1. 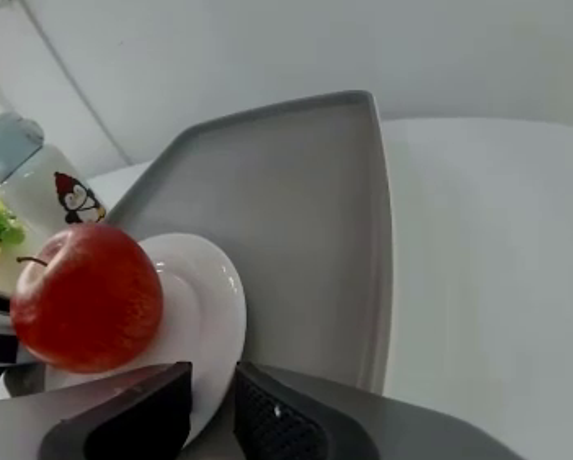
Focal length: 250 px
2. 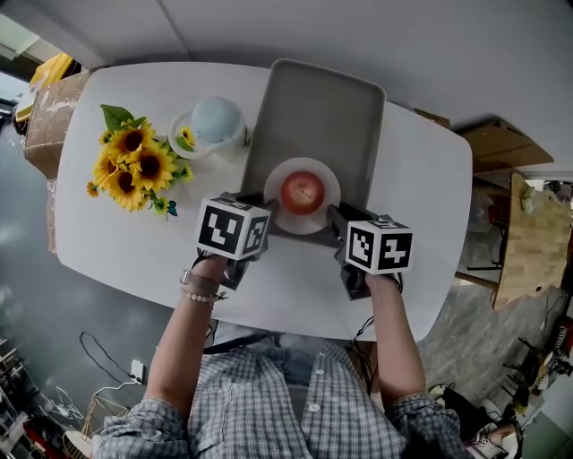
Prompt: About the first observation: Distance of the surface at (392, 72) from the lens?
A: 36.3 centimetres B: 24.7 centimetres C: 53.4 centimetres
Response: A

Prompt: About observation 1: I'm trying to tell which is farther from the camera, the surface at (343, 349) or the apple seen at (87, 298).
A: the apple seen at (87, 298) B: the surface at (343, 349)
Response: B

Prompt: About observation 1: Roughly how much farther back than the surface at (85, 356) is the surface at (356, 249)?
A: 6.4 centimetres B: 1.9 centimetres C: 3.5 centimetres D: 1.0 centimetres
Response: A

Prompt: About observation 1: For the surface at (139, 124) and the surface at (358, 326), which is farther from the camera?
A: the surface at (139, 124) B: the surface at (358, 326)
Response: A

